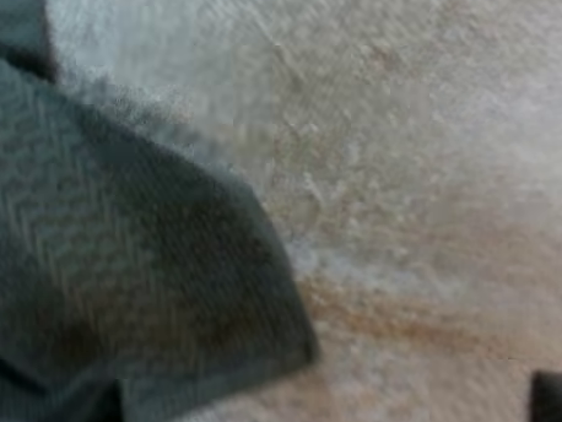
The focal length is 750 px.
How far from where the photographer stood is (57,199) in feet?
0.57

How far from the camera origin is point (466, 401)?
249 millimetres

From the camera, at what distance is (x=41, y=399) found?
0.18m

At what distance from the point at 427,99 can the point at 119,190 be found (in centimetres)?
11.0

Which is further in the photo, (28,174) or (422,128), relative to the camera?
(422,128)

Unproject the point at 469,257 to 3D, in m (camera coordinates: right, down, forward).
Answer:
(0.062, 0.015, 0.246)

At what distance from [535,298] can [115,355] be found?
5.58 inches

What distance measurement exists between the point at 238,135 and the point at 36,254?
8.1 centimetres

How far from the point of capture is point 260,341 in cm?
19.5

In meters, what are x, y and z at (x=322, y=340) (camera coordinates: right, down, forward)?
(0.013, 0.042, 0.242)

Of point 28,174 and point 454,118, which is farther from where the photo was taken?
point 454,118

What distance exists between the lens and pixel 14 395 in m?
0.18

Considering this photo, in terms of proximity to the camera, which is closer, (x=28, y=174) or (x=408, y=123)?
(x=28, y=174)

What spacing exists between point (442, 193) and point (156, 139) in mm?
93

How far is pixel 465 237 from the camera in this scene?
0.24 metres

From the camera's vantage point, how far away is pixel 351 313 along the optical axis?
24.3 cm

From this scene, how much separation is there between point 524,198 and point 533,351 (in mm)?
51

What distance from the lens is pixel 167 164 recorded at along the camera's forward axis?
0.657ft

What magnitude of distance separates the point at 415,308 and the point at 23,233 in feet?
0.42

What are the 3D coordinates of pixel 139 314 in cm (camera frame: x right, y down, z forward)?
(-3.4, 2.5, 17.9)

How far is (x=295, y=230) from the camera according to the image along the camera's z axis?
0.24m
